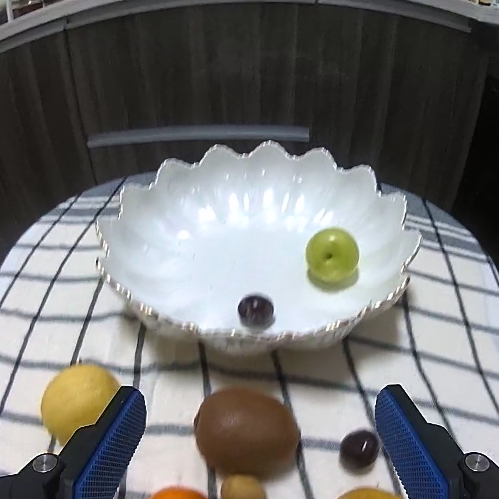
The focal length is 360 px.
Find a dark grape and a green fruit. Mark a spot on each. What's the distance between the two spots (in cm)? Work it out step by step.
Dark grape: at (255, 309), depth ~ 27.6 cm
Green fruit: at (331, 254), depth ~ 29.9 cm
Gap in the image plane ~ 7.9 cm
Depth gap = 29.9 - 27.6 = 2.3 cm
Distance = sqrt(gap in the image plane**2 + depth gap**2) = sqrt(7.9**2 + 2.3**2) = 8.2 cm
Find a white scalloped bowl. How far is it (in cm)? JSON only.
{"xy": [151, 242], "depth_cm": 34.8}
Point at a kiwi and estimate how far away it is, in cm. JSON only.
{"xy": [246, 431], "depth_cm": 18.9}
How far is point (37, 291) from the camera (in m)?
0.330
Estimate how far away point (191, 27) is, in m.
0.615
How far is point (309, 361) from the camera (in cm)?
27.7
